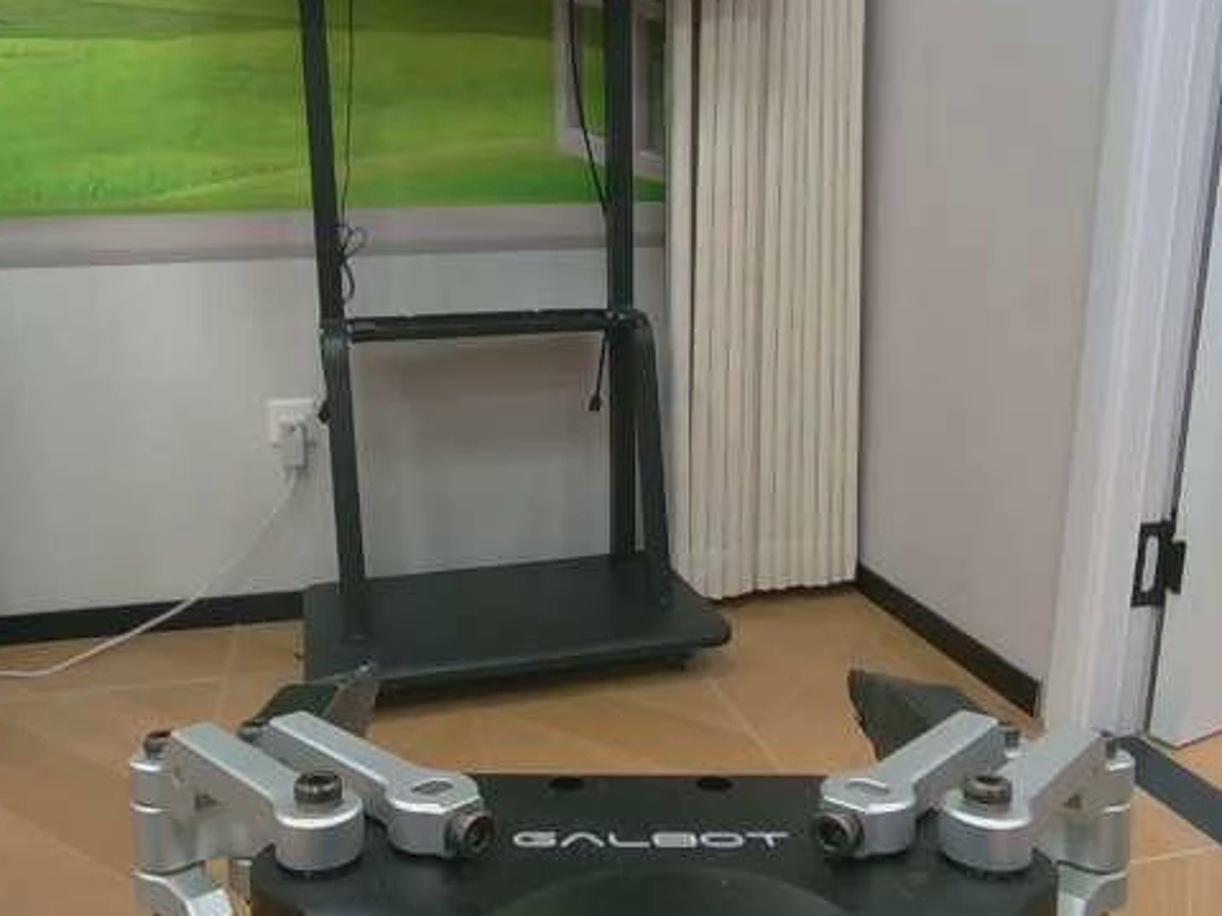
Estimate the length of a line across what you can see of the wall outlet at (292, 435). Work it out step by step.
Actual size: about 12.8 cm
Edge pixels: (292, 399), (292, 468)
Size in the image = 468 - 399 = 69 px
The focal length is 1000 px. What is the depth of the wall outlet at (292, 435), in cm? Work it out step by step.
Depth = focal length * actual size / size in the image = 1000 * 12.8 / 69 = 185.5 cm
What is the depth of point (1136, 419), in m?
1.30
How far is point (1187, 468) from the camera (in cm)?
132.0
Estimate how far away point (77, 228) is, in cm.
171.4
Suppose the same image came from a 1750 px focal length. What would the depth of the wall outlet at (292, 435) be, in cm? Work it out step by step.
Depth = focal length * actual size / size in the image = 1750 * 12.8 / 69 = 324.6 cm
